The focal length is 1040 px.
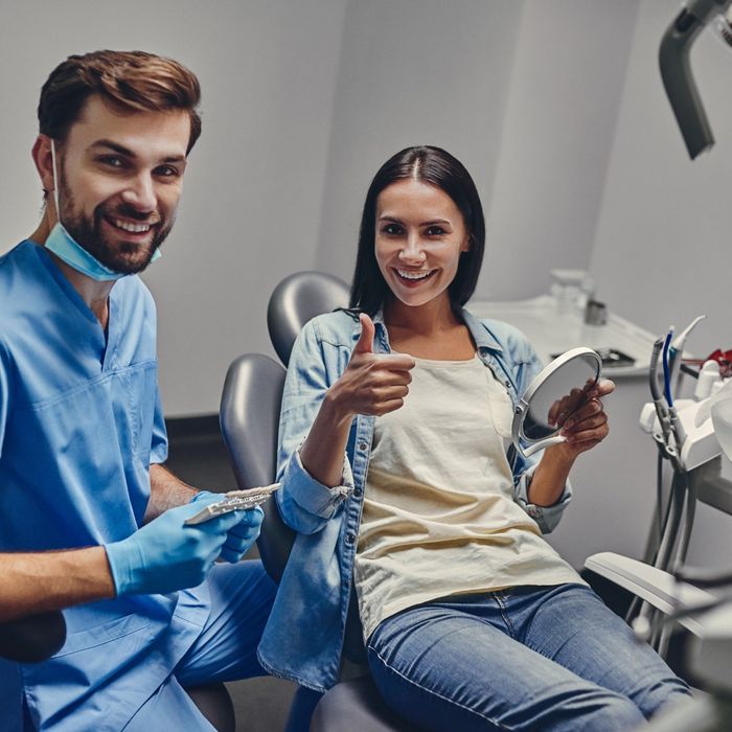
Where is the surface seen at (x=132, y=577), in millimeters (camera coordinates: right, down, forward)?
(-301, 273, 1333)

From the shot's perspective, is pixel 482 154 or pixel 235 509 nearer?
pixel 235 509

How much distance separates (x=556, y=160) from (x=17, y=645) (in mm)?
2307

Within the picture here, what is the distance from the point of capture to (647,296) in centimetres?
329

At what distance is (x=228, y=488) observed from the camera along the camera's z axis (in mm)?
3148

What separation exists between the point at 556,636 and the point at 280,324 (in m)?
0.78

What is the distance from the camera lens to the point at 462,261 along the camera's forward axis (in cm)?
191

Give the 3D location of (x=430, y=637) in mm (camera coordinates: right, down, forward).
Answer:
(93, 392, 1494)

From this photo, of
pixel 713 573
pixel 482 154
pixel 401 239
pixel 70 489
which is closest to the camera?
pixel 713 573

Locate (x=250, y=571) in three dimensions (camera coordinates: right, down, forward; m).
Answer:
(-0.20, 0.35, 1.77)

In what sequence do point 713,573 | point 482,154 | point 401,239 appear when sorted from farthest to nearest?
1. point 482,154
2. point 401,239
3. point 713,573

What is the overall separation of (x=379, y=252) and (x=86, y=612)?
0.77 meters

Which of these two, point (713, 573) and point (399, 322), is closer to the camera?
point (713, 573)

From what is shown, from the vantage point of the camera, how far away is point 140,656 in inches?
58.6

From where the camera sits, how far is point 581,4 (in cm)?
292

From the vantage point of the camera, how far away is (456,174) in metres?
1.81

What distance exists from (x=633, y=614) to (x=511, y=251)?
1263mm

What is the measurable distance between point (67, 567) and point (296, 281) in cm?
89

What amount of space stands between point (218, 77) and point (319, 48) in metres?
0.36

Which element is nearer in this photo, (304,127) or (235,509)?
(235,509)

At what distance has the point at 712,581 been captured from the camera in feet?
1.78

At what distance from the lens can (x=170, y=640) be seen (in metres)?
1.54

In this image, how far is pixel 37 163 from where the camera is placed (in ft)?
4.70
